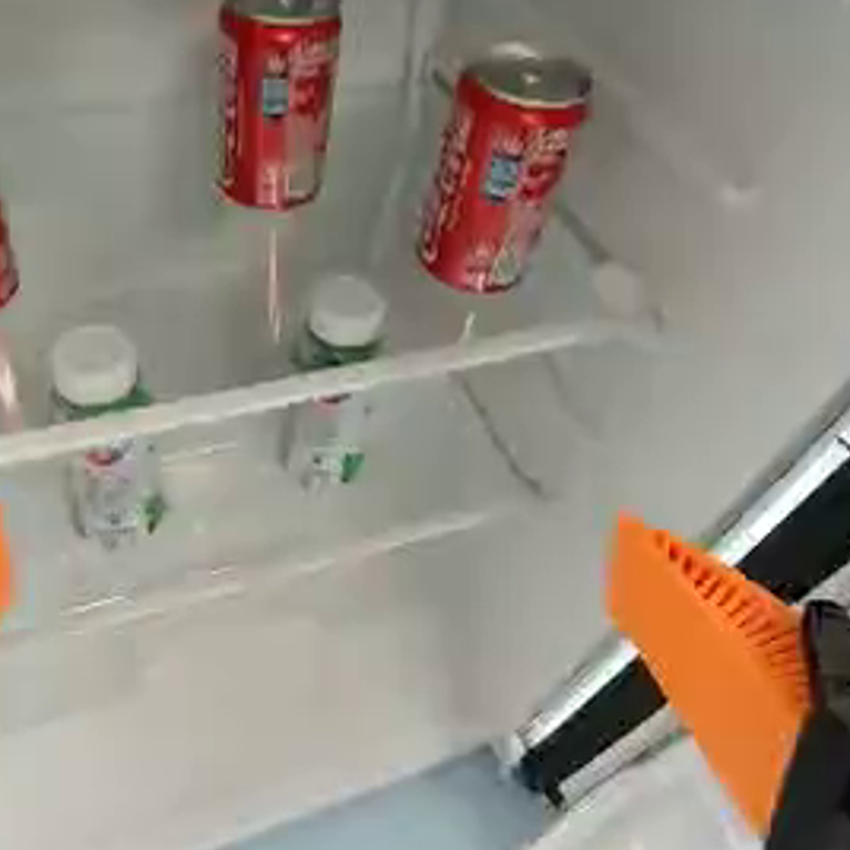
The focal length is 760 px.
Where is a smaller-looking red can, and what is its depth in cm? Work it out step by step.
Position in the image: (277, 17)
Edge pixels: (220, 90), (331, 90)
Span in pixels = 331 - 220 = 111 px
Actual span ≈ 5.2 cm
Depth = focal length · actual span / span in pixels = 760 · 5.2 / 111 = 35.6 cm
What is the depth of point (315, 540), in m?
0.489
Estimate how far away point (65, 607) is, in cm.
44.8
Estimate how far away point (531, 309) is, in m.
0.410
